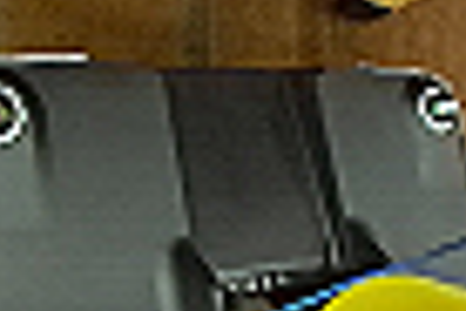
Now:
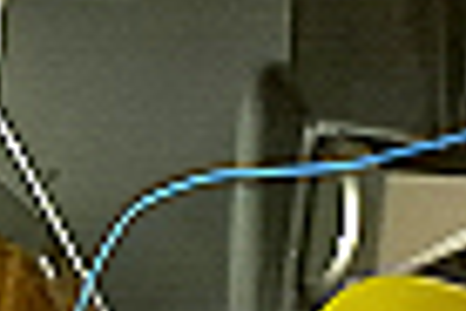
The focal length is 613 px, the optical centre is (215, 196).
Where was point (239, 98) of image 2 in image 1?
[155, 275]
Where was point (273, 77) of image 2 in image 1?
[179, 251]
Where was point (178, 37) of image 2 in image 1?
[93, 240]
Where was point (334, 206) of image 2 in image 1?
out of view
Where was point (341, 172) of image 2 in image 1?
out of view
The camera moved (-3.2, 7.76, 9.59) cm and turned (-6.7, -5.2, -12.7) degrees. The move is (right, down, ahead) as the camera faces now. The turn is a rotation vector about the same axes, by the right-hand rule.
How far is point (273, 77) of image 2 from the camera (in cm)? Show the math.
In image 1: (179, 251)
Lens distortion: small
Corrected for the turn = (179, 251) rotated by (6.7, 5.2, 12.7) degrees = (231, 177)
Shift in y = 177 - 77 = 100 px
Pixels from centre = 177 - 196 = -19 px
Depth = (focal length · move down - pixels from centre · move ahead) / shift = (613 · 7.76 - (-19) · 9.59) / 100 = (4756.88 - (-182.21)) / 100 = 4939.09 / 100 = 49.4 cm
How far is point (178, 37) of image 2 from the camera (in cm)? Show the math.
In image 1: (93, 240)
Lens distortion: small
Corrected for the turn = (93, 240) rotated by (6.7, 5.2, 12.7) degrees = (151, 147)
Shift in y = 147 - 37 = 110 px
Pixels from centre = 147 - 196 = -49 px
Depth = (focal length · move down - pixels from centre · move ahead) / shift = (613 · 7.76 - (-49) · 9.59) / 110 = (4756.88 - (-469.91)) / 110 = 5226.79 / 110 = 47.5 cm
